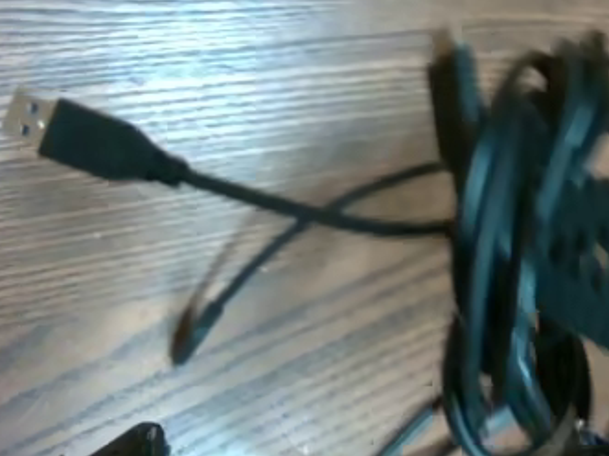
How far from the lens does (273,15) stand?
9.57 inches

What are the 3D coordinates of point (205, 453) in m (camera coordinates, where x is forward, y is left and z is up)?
(0.249, 0.040, -0.093)

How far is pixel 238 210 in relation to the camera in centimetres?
24.5

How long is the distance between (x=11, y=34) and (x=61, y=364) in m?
0.118

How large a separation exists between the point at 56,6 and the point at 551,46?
21.4 cm

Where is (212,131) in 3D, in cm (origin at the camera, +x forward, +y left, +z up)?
(24.0, 3.5, 3.7)

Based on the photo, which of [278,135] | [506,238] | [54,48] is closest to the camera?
[506,238]

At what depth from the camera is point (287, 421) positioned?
25.7 cm

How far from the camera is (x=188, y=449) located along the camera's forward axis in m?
0.247

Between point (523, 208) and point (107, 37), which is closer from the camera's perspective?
point (523, 208)

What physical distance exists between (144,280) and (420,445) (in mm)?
148

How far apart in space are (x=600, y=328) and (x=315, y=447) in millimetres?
175

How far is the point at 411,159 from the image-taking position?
0.265 metres

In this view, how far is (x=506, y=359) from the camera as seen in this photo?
123 millimetres

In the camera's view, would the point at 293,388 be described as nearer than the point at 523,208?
No

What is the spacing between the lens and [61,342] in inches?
9.09

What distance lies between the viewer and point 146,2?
230 mm
